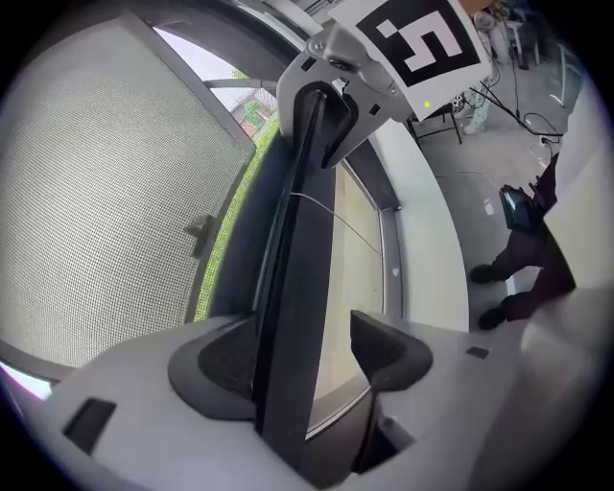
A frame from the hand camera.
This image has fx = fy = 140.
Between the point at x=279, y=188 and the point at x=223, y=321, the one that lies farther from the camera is the point at x=279, y=188.
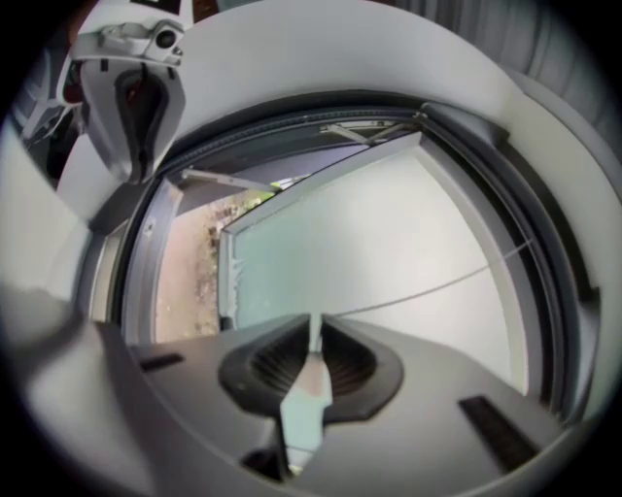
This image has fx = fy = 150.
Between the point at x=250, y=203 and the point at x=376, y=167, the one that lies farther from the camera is the point at x=250, y=203.
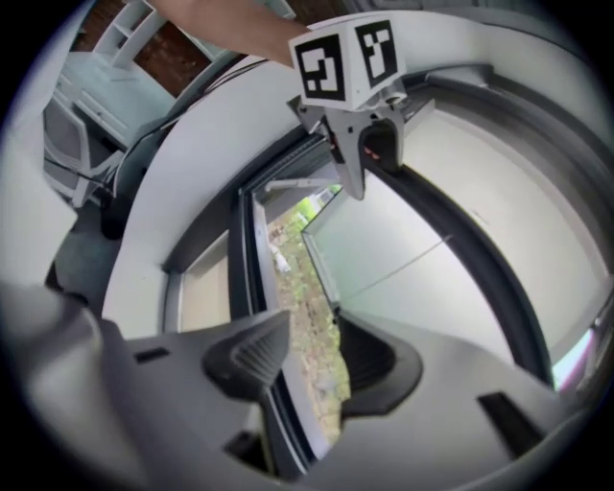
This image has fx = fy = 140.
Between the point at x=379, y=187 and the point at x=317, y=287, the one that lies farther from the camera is the point at x=317, y=287.
